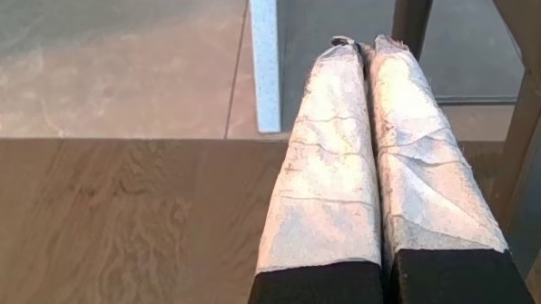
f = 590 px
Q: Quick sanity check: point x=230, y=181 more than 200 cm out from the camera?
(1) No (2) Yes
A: (1) No
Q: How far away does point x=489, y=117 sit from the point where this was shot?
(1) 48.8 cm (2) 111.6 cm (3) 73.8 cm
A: (2) 111.6 cm
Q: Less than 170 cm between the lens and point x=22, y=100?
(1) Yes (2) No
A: (1) Yes
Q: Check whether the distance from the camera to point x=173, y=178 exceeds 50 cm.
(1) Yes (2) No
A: (1) Yes
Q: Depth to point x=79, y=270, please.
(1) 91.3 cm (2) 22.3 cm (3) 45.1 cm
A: (1) 91.3 cm
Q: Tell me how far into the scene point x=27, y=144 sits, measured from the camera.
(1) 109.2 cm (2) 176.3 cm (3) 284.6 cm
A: (1) 109.2 cm
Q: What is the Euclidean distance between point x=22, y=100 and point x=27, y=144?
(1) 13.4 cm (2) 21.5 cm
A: (1) 13.4 cm
